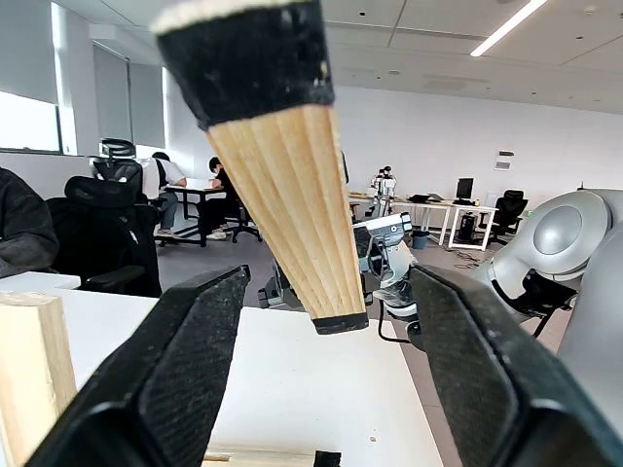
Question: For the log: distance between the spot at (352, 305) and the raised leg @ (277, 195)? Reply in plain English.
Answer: Looks like 0.069m.

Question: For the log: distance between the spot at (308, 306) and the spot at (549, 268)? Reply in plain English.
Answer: Looks like 0.272m.

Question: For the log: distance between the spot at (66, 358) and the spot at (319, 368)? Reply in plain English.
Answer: Looks like 0.377m.

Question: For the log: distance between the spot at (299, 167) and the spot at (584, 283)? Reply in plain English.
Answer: Looks like 0.292m.

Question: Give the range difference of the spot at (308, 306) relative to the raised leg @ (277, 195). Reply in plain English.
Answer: Something like 0.048m.

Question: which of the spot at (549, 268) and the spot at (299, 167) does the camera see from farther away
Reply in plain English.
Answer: Looks like the spot at (549, 268).

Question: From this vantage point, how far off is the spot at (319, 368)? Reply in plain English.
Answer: Close to 0.489m.

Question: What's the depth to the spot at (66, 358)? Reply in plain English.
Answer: 0.168m or so.

